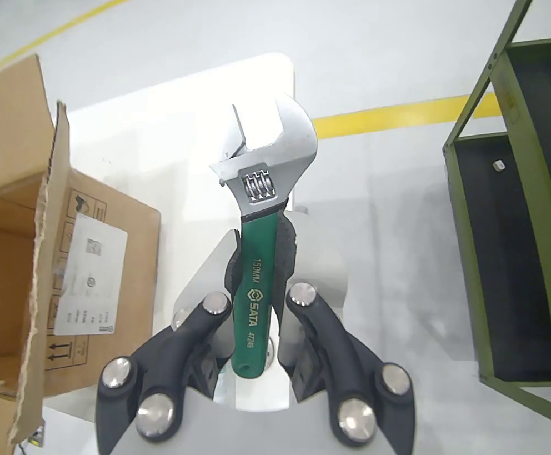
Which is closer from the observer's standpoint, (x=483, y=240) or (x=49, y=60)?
(x=483, y=240)

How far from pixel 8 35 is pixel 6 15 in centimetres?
50.8

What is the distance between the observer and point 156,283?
0.391 meters

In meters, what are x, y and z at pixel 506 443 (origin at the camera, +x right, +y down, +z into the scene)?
(0.636, 0.590, 0.665)

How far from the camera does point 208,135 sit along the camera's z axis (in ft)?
1.424

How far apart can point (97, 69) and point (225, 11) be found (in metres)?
0.913

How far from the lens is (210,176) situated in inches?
16.16

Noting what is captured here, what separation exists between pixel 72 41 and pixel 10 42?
3.708 ft

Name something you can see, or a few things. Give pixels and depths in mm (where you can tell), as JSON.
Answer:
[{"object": "white label", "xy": [90, 280], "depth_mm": 286}, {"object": "wrench", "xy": [274, 145]}]

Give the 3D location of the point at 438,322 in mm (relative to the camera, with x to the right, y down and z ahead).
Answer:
(492, 287, 797)

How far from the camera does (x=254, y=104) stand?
42.1 cm

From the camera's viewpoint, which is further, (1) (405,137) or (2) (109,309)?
(1) (405,137)

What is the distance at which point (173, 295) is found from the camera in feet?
1.234

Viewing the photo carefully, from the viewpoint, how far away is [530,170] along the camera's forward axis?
1.432 ft

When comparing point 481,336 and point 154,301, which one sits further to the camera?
point 481,336

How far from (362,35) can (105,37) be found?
169.1 cm

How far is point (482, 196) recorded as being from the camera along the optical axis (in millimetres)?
748

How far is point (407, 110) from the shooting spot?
99.8 cm
